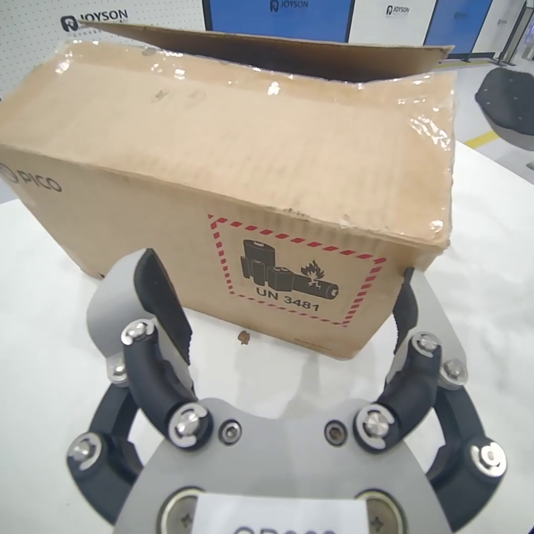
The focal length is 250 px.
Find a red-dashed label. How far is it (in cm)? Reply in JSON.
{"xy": [283, 272], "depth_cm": 16.3}
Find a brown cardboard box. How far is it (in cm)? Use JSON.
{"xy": [287, 198], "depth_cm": 12.3}
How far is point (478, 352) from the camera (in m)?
0.244
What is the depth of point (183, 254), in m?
0.179
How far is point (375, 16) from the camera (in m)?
2.395
